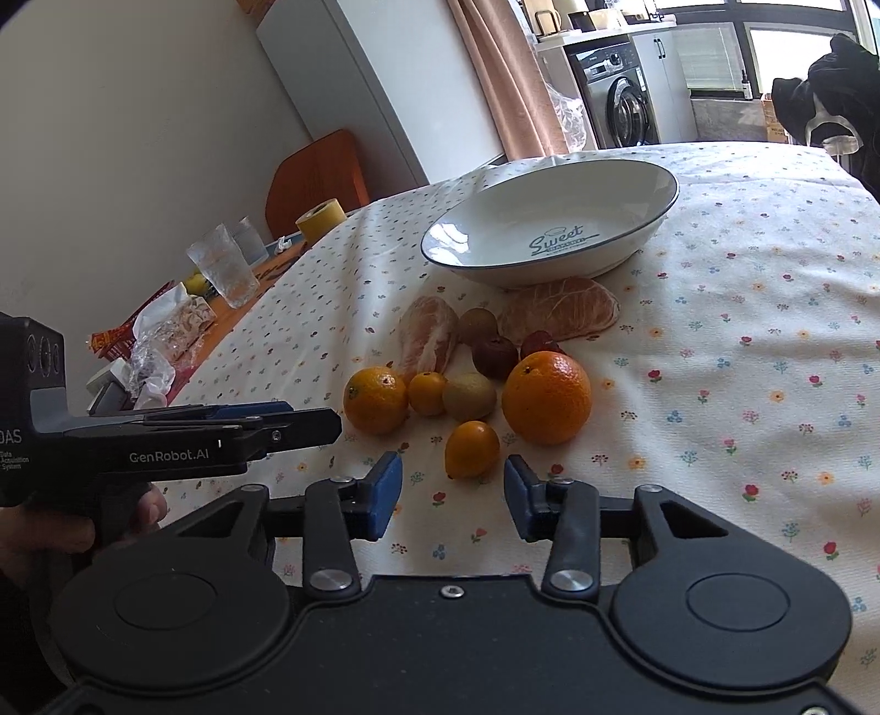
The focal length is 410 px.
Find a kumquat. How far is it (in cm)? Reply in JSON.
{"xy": [472, 449], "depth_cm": 18.4}
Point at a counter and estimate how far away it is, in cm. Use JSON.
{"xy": [742, 352], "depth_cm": 17.2}
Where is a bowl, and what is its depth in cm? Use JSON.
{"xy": [550, 219], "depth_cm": 34.4}
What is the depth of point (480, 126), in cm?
111.7
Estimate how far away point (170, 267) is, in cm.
111.6
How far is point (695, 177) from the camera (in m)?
0.324
